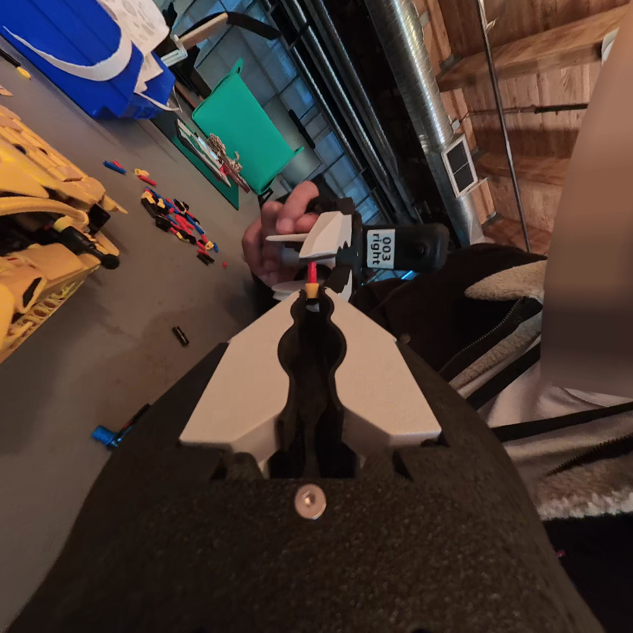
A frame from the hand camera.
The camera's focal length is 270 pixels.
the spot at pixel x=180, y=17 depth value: 491 centimetres
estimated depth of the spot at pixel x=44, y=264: 11 centimetres
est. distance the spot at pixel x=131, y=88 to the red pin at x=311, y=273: 38 centimetres
